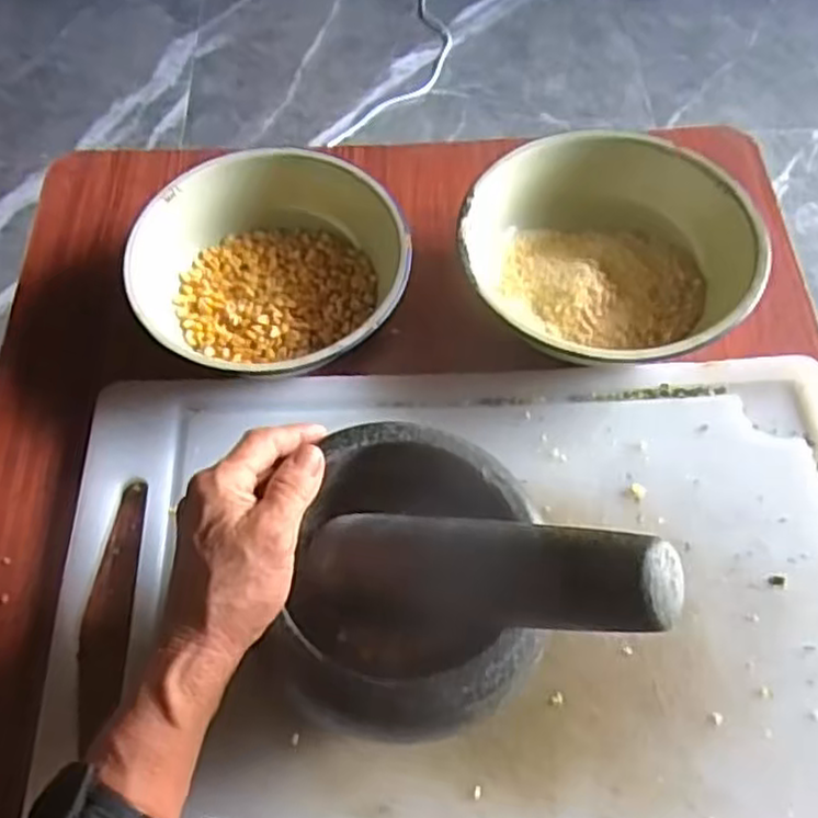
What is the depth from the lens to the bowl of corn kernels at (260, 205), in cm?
54.5
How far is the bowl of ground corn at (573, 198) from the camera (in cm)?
54.6
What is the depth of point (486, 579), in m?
0.324
